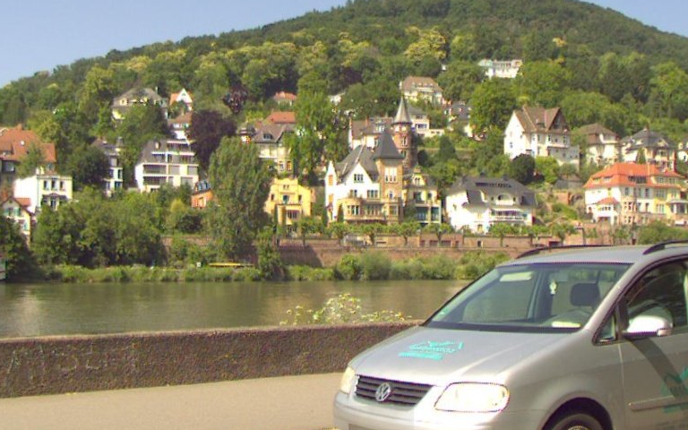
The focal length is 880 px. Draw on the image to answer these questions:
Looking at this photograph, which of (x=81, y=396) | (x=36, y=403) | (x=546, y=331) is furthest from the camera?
(x=81, y=396)

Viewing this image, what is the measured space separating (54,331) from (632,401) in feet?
20.3

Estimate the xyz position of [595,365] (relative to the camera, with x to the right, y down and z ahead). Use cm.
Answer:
(159, 92, 578)

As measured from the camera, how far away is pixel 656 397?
6183 millimetres

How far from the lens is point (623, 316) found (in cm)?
648

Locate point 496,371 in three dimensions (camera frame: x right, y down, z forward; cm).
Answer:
(102, 102, 606)

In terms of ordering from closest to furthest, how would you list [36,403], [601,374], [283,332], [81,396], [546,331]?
[601,374] < [546,331] < [36,403] < [81,396] < [283,332]

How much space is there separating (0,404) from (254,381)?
290 centimetres

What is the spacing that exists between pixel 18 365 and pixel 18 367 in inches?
1.3

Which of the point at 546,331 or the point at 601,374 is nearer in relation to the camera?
the point at 601,374

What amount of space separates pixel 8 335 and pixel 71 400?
111 cm

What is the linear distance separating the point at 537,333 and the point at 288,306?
6432 mm

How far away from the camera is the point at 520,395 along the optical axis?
588 centimetres

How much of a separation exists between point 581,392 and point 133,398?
4.72 meters

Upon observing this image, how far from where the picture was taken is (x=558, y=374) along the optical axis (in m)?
5.81

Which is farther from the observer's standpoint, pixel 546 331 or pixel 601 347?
pixel 546 331

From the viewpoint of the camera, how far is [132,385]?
958 cm

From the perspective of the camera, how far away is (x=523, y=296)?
296 inches

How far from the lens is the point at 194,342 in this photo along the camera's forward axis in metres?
10.2

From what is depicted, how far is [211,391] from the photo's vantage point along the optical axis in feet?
30.1

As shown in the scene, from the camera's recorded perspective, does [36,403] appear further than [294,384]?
No

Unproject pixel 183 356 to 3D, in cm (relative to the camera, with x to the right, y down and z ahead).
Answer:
(-188, 159, 1008)

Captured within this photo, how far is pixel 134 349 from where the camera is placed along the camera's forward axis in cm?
972
